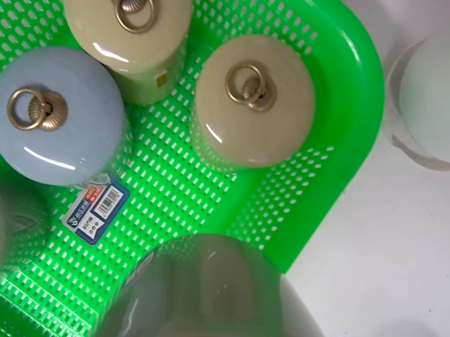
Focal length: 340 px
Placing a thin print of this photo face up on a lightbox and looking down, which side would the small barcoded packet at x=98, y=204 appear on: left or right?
Left

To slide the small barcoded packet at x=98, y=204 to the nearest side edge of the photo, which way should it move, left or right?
Left

